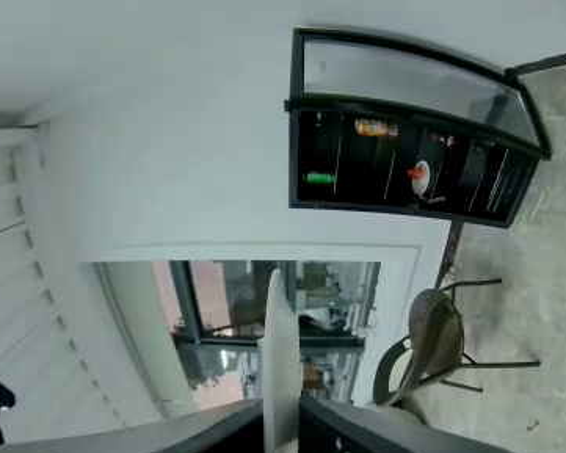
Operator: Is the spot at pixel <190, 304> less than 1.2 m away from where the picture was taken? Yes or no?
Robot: no
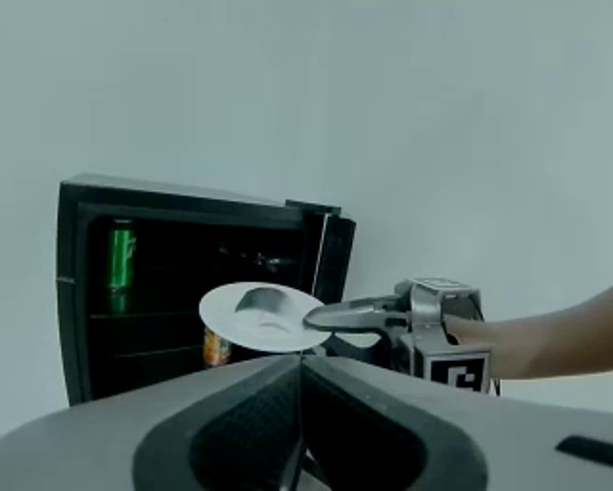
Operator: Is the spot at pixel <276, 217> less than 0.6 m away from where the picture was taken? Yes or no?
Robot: yes
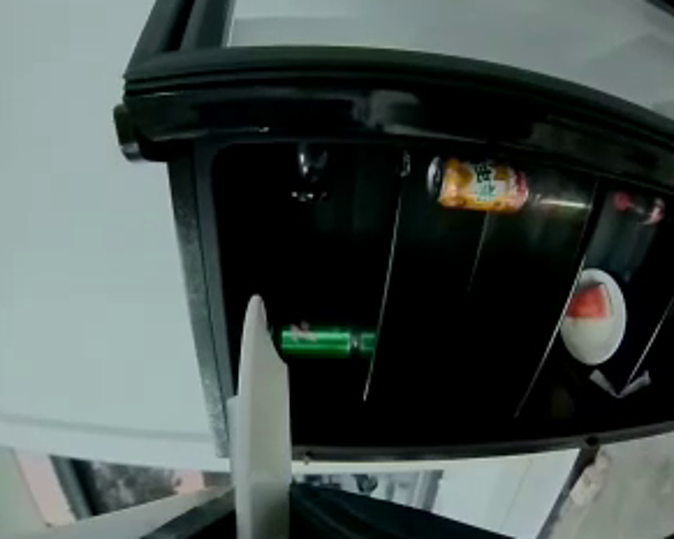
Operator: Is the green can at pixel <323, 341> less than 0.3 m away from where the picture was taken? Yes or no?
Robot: no
